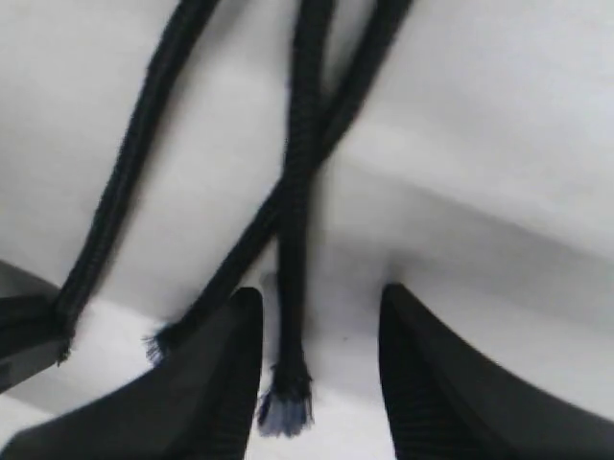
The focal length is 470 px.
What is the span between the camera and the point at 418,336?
0.292ft

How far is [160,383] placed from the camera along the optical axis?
7.2cm

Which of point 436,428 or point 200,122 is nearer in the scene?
point 436,428

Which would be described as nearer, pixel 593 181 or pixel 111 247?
pixel 593 181

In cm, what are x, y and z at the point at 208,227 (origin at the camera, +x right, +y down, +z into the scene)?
(-2.5, 0.4, 12.1)

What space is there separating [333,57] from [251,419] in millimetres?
79

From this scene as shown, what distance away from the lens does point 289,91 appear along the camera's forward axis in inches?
3.94

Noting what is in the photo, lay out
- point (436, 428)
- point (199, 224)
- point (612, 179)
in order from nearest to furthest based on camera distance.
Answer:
point (436, 428)
point (612, 179)
point (199, 224)

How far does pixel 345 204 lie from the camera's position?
0.11 meters

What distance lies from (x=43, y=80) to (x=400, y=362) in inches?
3.96

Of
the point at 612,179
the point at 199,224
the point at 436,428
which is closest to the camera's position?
the point at 436,428

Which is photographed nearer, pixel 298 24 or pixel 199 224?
pixel 298 24

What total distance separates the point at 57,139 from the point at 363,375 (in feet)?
0.34

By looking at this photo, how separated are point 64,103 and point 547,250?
0.12 metres

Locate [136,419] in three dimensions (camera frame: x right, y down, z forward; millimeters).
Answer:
(-21, 26, 60)

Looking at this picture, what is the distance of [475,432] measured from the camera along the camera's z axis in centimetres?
5.7

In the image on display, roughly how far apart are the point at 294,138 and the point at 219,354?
0.153 feet

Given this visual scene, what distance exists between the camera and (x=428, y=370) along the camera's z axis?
3.08 inches

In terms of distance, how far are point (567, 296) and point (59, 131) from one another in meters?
0.13

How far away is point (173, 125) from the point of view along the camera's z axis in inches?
4.29

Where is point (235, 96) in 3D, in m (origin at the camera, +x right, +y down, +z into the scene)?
(-0.015, -0.025, 0.103)

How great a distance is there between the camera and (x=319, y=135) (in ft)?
0.34

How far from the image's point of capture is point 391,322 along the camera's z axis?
0.339 ft
